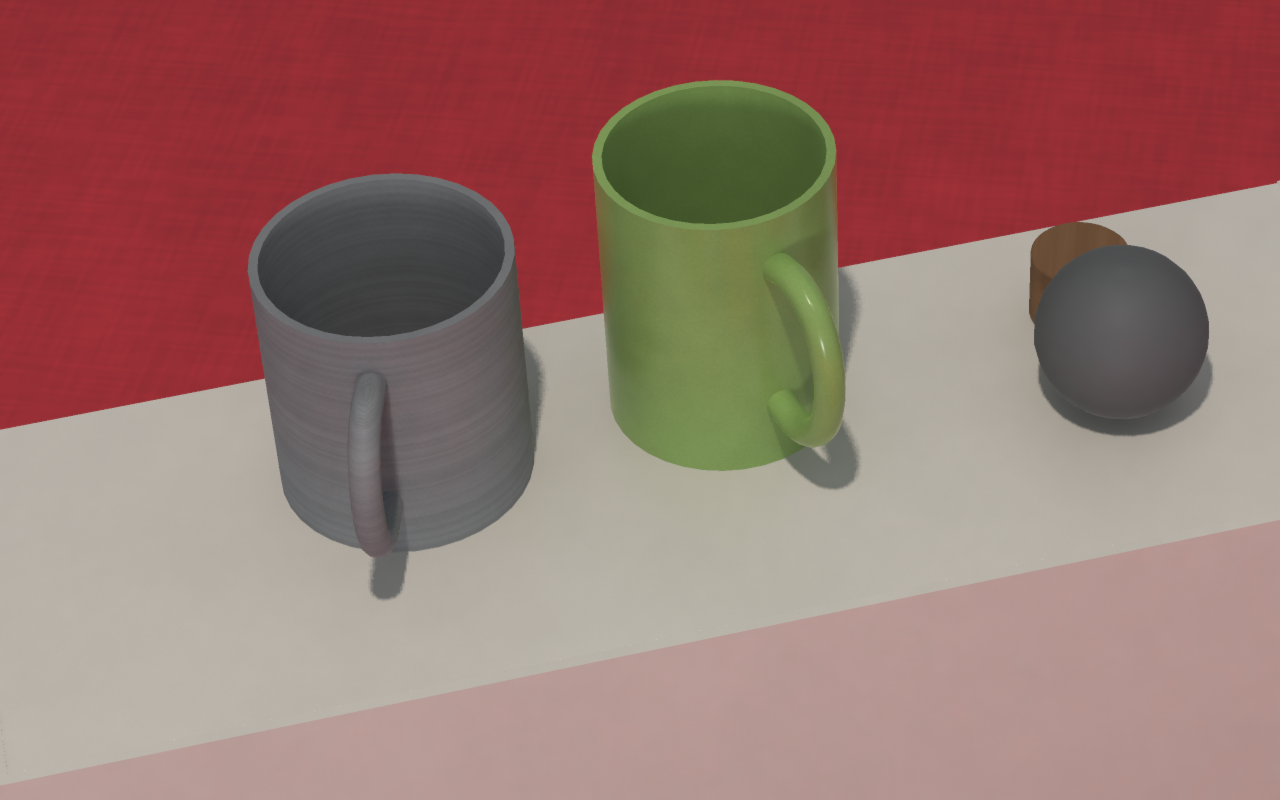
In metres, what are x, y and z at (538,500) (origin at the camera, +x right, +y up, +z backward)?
(-0.033, -0.033, -1.143)

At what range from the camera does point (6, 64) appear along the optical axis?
6.710ft

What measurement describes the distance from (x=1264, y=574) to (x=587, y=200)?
2.751 feet

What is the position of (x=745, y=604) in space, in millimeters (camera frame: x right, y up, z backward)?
(33, -64, -1102)

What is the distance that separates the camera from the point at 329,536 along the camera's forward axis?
113.3 centimetres

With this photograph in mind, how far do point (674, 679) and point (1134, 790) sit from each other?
0.185 metres

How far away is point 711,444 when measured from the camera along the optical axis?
1.142 meters

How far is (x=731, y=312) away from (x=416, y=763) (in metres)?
0.172

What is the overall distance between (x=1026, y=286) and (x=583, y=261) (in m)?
0.694

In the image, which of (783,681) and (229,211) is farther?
(229,211)

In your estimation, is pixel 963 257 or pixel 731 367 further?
pixel 963 257

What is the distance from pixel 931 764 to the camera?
1155mm

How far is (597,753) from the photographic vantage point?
1.114 meters

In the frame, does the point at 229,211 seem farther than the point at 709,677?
Yes

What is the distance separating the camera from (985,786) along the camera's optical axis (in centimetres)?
116.9

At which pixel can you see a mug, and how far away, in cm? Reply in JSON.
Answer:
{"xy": [722, 294], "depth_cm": 109.9}

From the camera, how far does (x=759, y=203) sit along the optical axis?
1166mm

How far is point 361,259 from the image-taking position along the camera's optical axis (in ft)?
3.770
